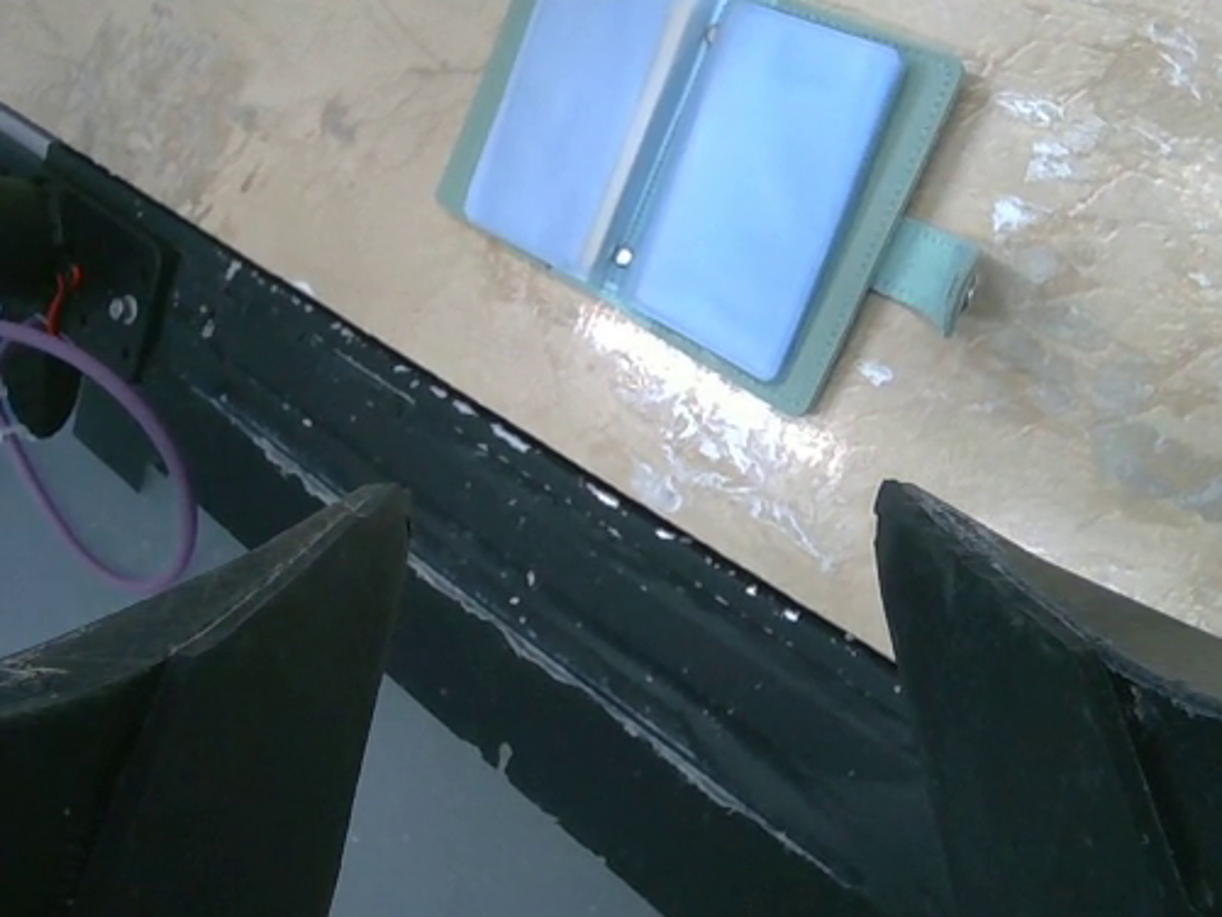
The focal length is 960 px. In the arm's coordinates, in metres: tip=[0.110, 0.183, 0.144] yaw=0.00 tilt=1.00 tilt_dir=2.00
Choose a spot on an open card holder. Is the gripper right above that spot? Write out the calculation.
Open card holder: at (698, 193)
Where the gripper would land: (906, 455)
Error right in the picture ≈ -0.056 m
Error up in the picture ≈ 0.074 m
Picture right, in the arm's axes = (cos(yaw), sin(yaw)) = (cos(0.00), sin(0.00)) = (1.000, 0.000)
Picture up, in the arm's axes = (-sin(yaw), cos(yaw)) = (0.000, 1.000)
Move = error right · picture right + error up · picture up = -0.056 · (1.000, 0.000) + 0.074 · (0.000, 1.000) = (-0.056, 0.074) m
Goal = tip + move = (0.110, 0.183) + (-0.056, 0.074) = (0.054, 0.257) m
Distance to move = √((-0.056)² + 0.074²) = 0.093 m
Lined up (within 0.02 m)? 0.093 ≥ 0.02, so no
